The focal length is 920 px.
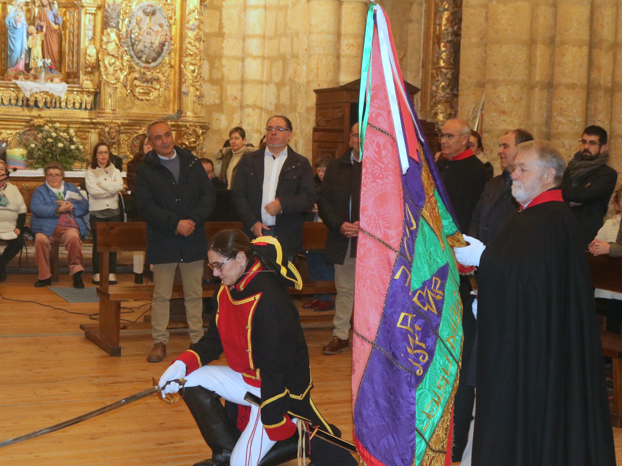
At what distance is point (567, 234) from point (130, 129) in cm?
1058

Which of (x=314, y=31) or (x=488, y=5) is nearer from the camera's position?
(x=488, y=5)

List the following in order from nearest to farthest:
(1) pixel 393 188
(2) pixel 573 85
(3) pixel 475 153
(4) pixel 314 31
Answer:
(1) pixel 393 188
(3) pixel 475 153
(2) pixel 573 85
(4) pixel 314 31

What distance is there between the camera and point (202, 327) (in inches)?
278

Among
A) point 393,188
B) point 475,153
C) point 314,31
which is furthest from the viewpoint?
point 314,31

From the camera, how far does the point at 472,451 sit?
3770 mm

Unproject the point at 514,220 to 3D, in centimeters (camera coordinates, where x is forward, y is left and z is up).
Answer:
(375, -83, 5)

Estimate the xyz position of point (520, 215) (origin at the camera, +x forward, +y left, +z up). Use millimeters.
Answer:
(3738, -857, 71)

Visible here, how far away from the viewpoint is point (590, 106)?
8.80 meters

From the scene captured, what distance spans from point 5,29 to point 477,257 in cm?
1093

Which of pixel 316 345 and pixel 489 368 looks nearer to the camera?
pixel 489 368

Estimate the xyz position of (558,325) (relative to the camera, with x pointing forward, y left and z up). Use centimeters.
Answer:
(358, -97, -36)

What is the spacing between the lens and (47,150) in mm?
12263

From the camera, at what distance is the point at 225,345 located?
4.35 m

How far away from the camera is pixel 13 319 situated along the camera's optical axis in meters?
7.79

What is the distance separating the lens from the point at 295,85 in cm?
1329

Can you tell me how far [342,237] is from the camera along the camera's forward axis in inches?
267

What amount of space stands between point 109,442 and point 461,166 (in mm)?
2818

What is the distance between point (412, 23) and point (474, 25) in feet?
14.6

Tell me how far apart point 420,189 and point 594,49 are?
6114 mm

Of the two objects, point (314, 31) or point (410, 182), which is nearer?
point (410, 182)

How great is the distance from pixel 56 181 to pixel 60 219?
491 millimetres

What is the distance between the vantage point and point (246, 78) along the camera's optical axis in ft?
46.2
